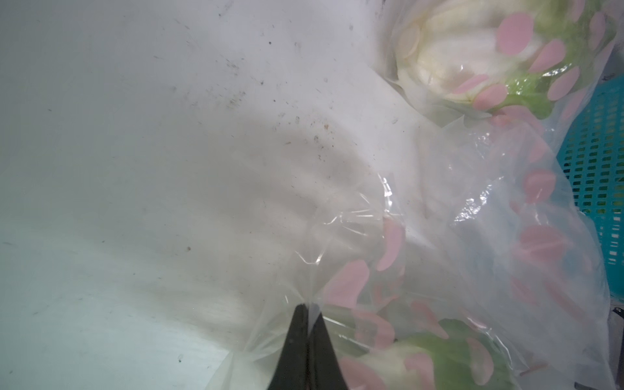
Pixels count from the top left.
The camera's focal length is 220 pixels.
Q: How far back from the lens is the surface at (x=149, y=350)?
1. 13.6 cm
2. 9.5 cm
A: 1. 13.6 cm
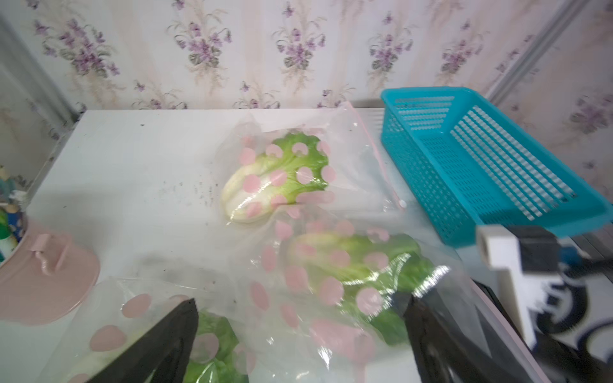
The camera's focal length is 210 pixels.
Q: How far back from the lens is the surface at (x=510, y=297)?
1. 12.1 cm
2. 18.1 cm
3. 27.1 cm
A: 2. 18.1 cm
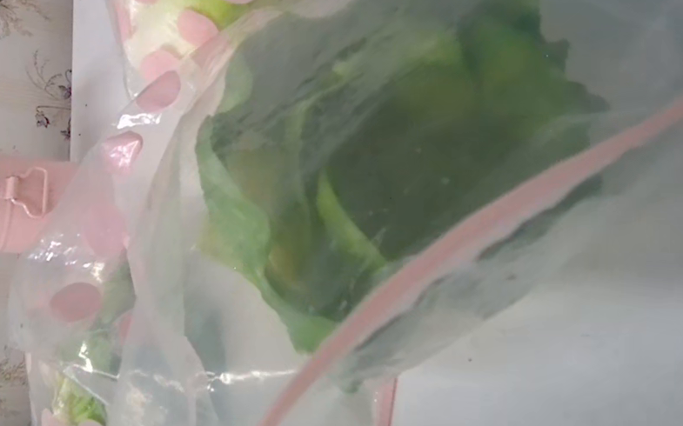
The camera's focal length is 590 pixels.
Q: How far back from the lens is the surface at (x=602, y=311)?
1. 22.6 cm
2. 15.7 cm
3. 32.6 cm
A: 1. 22.6 cm
